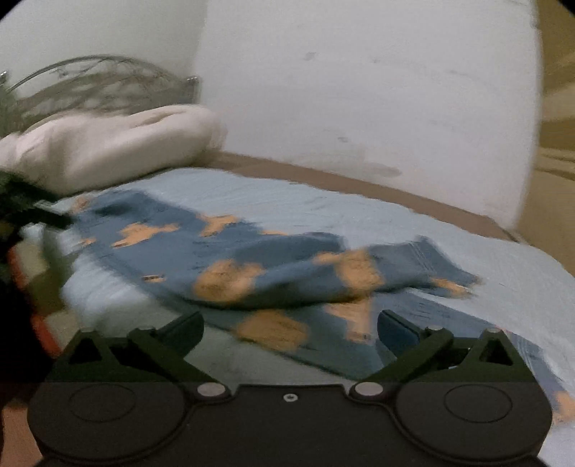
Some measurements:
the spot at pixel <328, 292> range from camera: 8.6 in
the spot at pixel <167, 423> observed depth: 1.6 in
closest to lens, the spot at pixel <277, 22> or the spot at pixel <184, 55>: The spot at pixel <277, 22>
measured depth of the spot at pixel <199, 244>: 11.7 in
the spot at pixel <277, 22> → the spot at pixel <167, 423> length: 74.5 in
